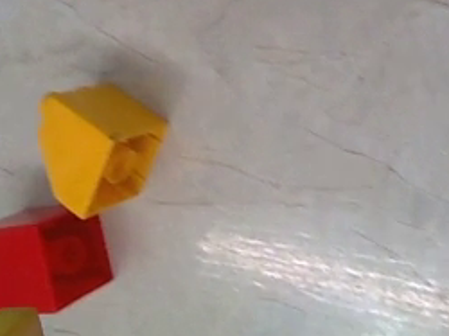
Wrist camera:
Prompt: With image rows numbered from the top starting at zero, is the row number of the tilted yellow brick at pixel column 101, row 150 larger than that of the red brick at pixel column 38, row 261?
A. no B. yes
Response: A.

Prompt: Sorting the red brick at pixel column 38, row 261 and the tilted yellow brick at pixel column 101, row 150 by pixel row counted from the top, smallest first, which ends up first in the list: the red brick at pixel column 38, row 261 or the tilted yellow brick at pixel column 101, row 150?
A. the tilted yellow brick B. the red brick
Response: A.

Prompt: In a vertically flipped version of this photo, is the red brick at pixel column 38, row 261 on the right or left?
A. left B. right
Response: A.

